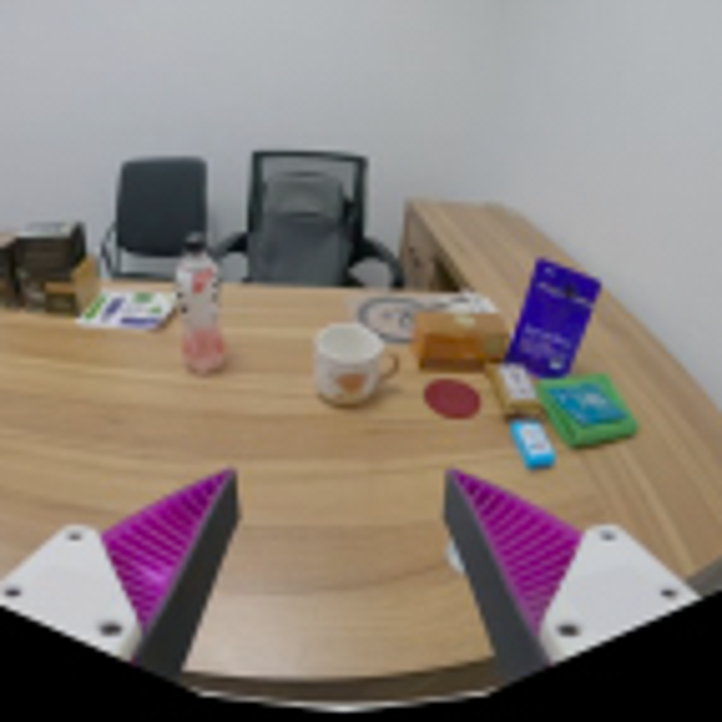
Q1. The round white bowl-like vessel at (355, 366) is how far from the camera? Answer in inches. Digits only.
A1. 22.9

Q2. Which one is more distant from the lens: the purple upright box at (557, 310) or the spot at (583, 32)?
A2. spot at (583, 32)

Q3. How far into the scene is the brown carton at (32, 265), counting from the camera? Answer in inches. Digits only.
A3. 25.3

Q4. From this vantage point, how far off is the flat teal packet at (588, 411)? Answer in inches. Digits only.
A4. 24.3

Q5. I want to know how far the spot at (618, 603) is from the camera. Answer in inches. Digits only.
A5. 2.8

Q6. How far back from the lens is the spot at (502, 214)? Answer in inches. Digits only.
A6. 61.4

Q7. What is the depth separation between the spot at (174, 472) and the spot at (583, 209), the farther of the two? Answer in inches. Digits only.
A7. 28.7

Q8. What depth would a depth sensor at the camera report for the spot at (189, 53)? Answer in inches. Digits only.
A8. 55.1

